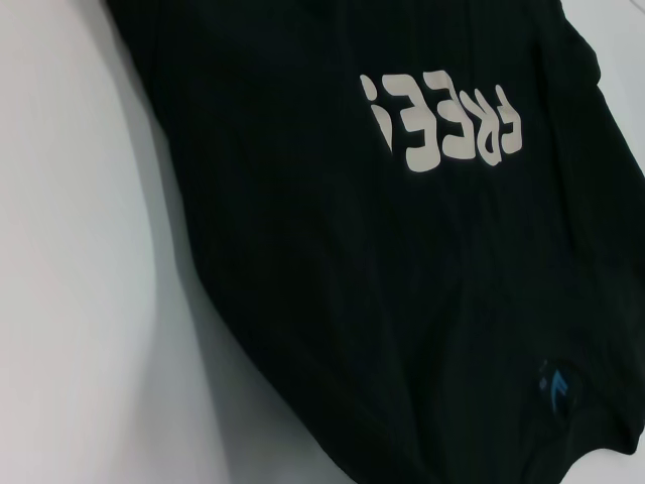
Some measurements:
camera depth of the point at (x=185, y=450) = 7.4 in
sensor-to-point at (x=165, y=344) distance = 7.5 in
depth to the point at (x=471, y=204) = 13.5 in
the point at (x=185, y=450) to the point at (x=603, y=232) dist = 15.3 in
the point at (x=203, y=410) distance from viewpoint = 7.7 in
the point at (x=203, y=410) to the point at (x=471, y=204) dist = 8.1 in
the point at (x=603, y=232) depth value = 18.5 in
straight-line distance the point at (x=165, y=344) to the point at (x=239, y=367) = 1.2 in
